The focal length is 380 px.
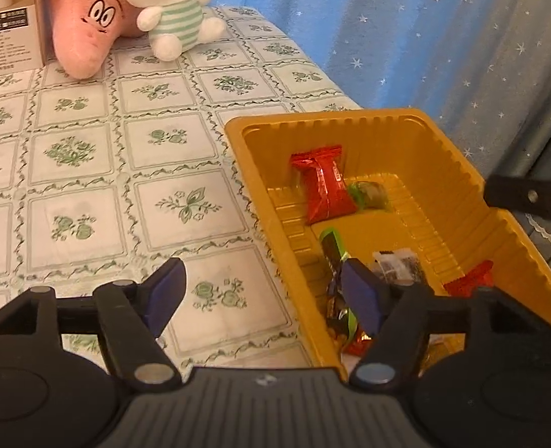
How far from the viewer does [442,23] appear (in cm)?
79.3

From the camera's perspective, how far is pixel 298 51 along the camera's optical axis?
532 mm

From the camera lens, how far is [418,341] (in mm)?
75

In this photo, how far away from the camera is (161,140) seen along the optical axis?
0.358 meters

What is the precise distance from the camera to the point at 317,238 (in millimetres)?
325

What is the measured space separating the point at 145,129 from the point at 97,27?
17.8 centimetres

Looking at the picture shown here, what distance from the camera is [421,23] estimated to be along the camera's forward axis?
2.553ft

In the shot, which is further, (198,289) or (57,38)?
(57,38)

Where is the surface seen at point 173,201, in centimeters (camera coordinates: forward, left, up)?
(31.9, 8.8, 1.8)

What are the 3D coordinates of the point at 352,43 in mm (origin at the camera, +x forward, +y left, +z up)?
(793, -181, 411)

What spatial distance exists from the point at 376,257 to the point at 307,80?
11.24 inches

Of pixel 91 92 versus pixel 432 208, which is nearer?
pixel 432 208

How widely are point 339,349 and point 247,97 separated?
31.4 cm

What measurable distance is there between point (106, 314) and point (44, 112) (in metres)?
0.378

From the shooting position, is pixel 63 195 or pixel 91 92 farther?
pixel 91 92

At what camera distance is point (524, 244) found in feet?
0.885

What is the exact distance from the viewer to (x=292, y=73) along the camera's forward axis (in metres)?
0.486
